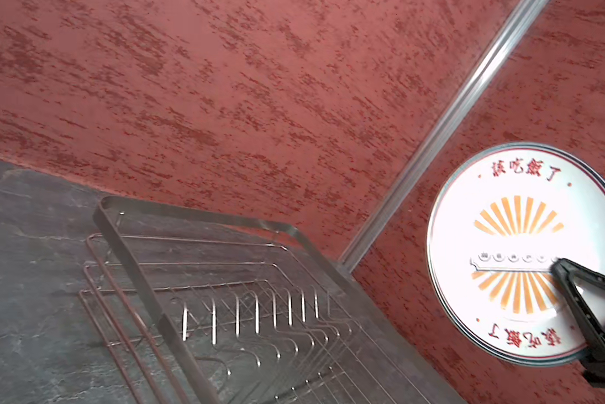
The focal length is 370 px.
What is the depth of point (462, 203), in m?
0.334
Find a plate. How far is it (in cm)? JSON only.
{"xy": [525, 208], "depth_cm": 33.7}
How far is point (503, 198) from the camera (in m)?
0.337
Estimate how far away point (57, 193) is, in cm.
47.6
